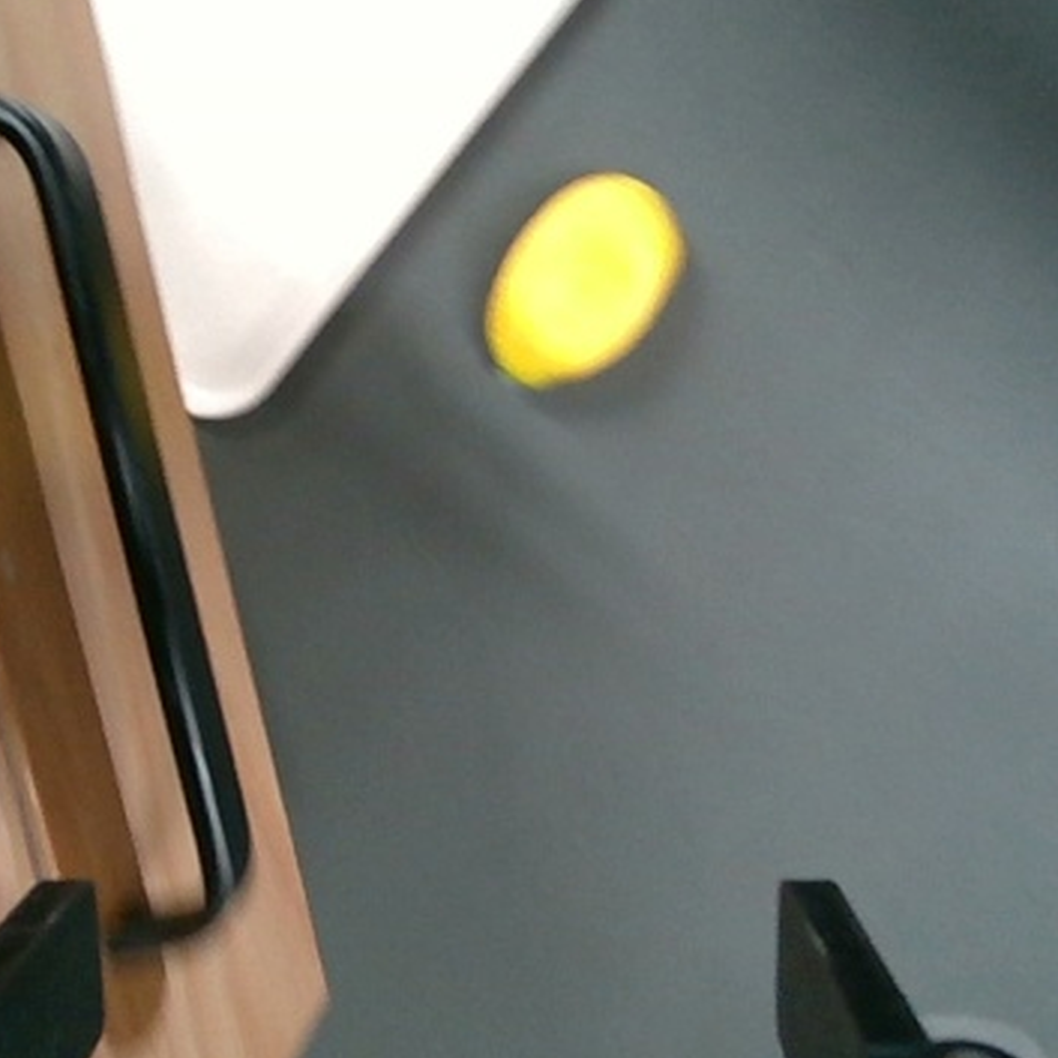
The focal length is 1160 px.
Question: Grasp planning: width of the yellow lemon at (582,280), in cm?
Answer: I'd estimate 6.0 cm.

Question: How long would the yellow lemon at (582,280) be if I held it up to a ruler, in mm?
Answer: I'd put the yellow lemon at (582,280) at 87 mm.

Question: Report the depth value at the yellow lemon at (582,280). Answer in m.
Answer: I'd say 0.417 m.

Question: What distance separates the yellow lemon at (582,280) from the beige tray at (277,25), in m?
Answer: Around 0.164 m.

